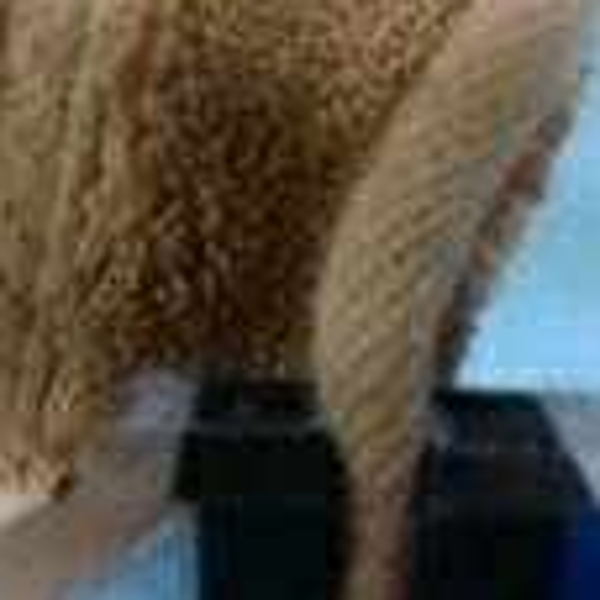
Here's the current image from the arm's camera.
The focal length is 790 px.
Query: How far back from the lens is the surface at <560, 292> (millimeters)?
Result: Approximately 154 mm.
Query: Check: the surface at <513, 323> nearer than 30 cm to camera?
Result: Yes.
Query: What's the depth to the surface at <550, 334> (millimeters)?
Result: Approximately 157 mm.
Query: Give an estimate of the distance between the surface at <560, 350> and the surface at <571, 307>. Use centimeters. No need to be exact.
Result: Approximately 1 cm.
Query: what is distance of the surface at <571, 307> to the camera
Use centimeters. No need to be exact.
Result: Approximately 16 cm.
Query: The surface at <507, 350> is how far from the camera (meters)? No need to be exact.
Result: Approximately 0.16 m.
